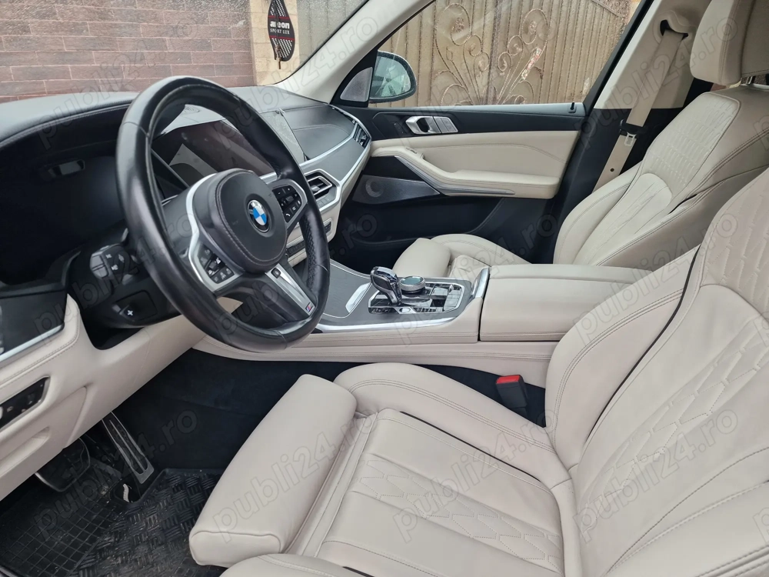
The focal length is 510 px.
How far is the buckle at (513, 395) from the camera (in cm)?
95.2
